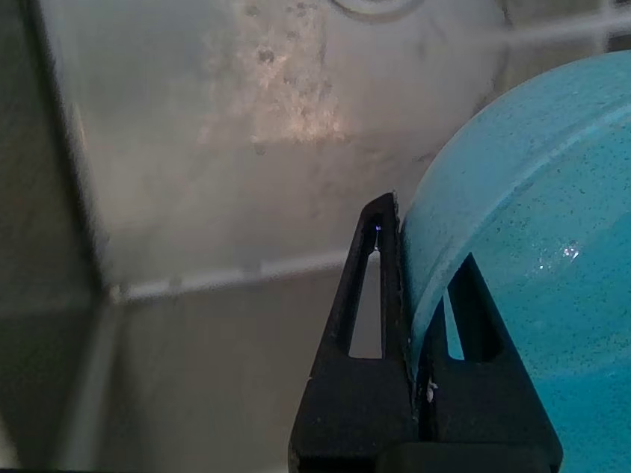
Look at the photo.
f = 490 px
distance camera the surface at column 16, row 42
(1) 166 mm (2) 508 mm (3) 291 mm
3
Check whether the distance from the camera to the surface at column 51, row 22 is below 150 mm.
(1) No (2) Yes
1
Report the depth value at the surface at column 38, row 161.
(1) 299 mm (2) 1261 mm (3) 615 mm
1
I'd like to know the distance between the surface at column 119, row 56 and the surface at column 35, row 160.
(1) 56 mm (2) 103 mm
2
Is the camera closer to the surface at column 119, row 56 than to the surface at column 35, row 160?
(1) No (2) Yes
1
how far between the surface at column 51, row 22 and the surface at column 248, row 190
(1) 97 mm (2) 175 mm (3) 30 mm (4) 54 mm
2
How far is the surface at column 38, row 161 away from the surface at column 16, row 42?
(1) 33 mm (2) 68 mm (3) 140 mm
2
